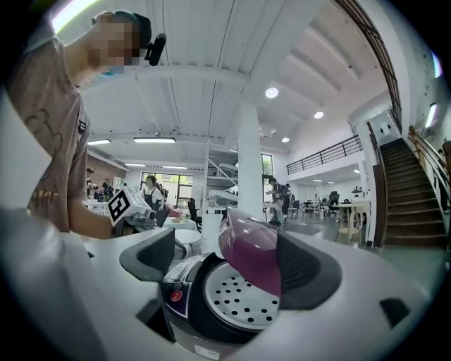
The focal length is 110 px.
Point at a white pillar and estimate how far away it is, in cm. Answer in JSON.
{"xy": [249, 156], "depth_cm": 136.6}
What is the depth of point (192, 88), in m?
1.470
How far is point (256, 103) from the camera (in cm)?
155.5
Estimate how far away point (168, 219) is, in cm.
197.4
